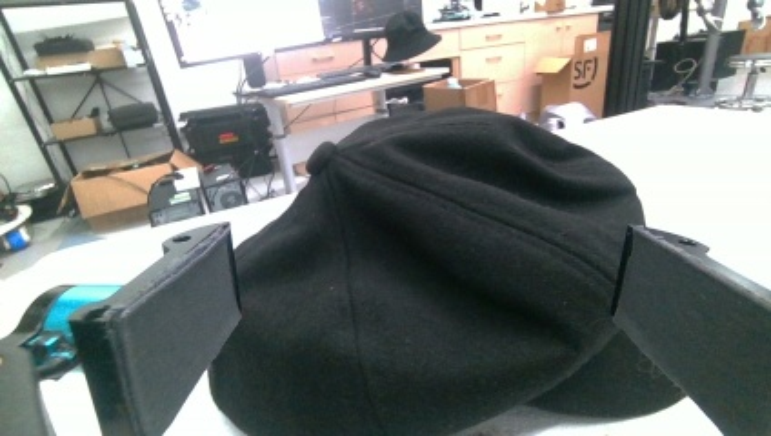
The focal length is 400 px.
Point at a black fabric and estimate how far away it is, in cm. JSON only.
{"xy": [410, 40], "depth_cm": 166.7}
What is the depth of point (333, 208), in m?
0.18
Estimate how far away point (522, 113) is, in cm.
326.4
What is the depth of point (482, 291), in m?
0.14
